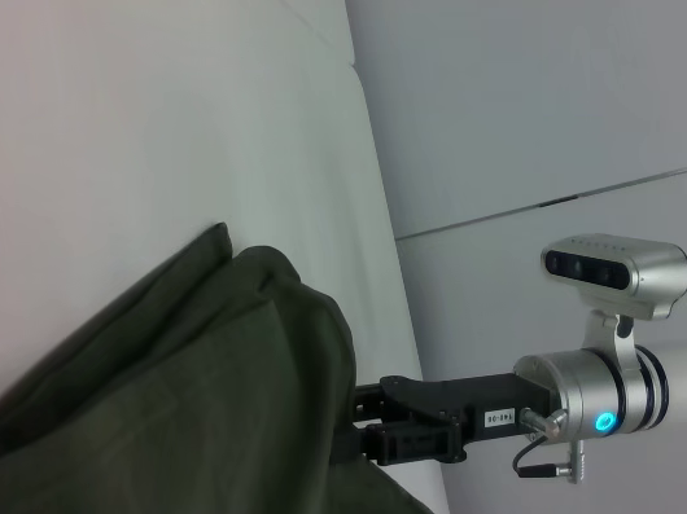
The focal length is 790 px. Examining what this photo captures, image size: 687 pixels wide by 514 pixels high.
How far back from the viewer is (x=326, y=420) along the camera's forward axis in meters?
0.445

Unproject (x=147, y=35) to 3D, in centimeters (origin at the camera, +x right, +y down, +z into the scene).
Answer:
(-11.2, -12.7, 45.1)

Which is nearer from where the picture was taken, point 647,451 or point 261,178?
point 261,178

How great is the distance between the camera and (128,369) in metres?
0.346

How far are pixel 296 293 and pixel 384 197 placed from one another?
420 mm

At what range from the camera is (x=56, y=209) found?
0.340 meters

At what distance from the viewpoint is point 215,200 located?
19.13 inches

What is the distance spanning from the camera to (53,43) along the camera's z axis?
0.366 metres

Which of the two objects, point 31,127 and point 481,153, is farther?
point 481,153

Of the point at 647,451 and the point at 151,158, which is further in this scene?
the point at 647,451

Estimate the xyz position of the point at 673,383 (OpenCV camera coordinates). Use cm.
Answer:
(21.9, 8.4, 53.0)

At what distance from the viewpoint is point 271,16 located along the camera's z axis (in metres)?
0.668

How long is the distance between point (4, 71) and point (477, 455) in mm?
684

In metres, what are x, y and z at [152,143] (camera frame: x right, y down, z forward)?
(-0.104, -0.062, 0.429)

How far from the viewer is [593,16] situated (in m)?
0.847

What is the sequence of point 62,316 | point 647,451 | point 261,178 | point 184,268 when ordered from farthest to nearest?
1. point 647,451
2. point 261,178
3. point 184,268
4. point 62,316

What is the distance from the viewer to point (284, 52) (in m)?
0.676

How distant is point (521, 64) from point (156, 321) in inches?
24.28

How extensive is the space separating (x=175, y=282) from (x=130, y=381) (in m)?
0.083

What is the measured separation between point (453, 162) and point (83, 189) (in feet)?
1.938

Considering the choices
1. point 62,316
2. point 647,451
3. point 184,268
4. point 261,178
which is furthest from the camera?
point 647,451

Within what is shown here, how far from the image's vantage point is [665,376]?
530mm

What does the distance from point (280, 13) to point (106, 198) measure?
370 mm
